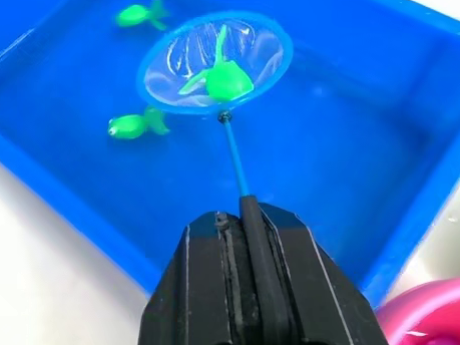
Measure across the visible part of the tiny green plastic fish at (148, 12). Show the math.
Actual size: about 3.2 cm
Opposite edges: (123, 10), (168, 14)
Size in the image = sqrt((168 - 123)^2 + (14 - 10)^2) = 45 px
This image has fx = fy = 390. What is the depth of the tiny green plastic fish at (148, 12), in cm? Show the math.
Depth = focal length * actual size / size in the image = 390 * 3.2 / 45 = 27.7 cm
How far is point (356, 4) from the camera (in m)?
0.214
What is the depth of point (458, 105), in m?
0.212
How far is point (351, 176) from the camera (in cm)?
22.4
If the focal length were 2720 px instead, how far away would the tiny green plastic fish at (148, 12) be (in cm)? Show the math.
Depth = focal length * actual size / size in the image = 2720 * 3.2 / 45 = 193.4 cm
